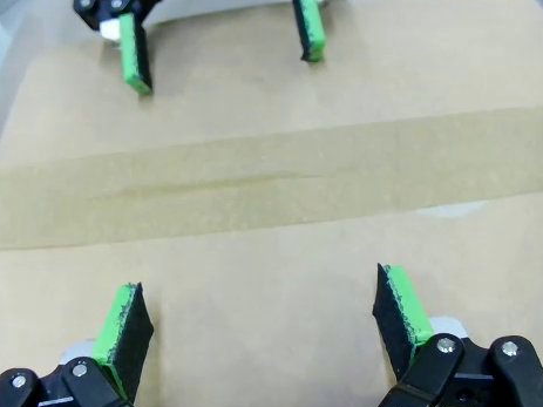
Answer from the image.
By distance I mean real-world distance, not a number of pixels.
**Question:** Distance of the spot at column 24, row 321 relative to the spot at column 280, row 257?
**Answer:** I'd say 115 mm.

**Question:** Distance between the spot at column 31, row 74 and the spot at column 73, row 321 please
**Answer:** They're about 173 mm apart.

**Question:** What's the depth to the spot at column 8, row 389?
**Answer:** Maybe 86 mm.

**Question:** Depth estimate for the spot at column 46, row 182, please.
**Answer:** 194 mm, roughly.

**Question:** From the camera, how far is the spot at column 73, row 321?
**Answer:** Maybe 158 mm.

